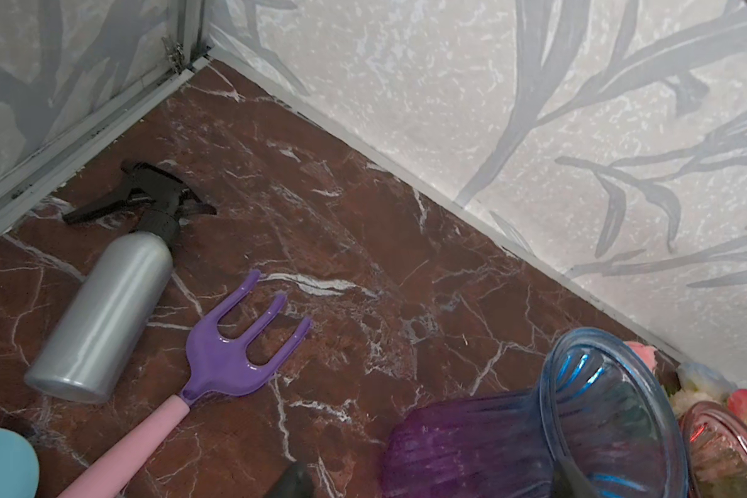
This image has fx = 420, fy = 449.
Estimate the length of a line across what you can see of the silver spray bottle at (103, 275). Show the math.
Real span ≈ 18.0 cm
Edge pixels: (39, 390), (163, 171)
Span in the image = √((163 − 39)² + (390 − 171)²) = 252 px
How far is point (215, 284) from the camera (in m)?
0.375
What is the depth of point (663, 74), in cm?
43.3
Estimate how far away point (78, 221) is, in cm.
33.9
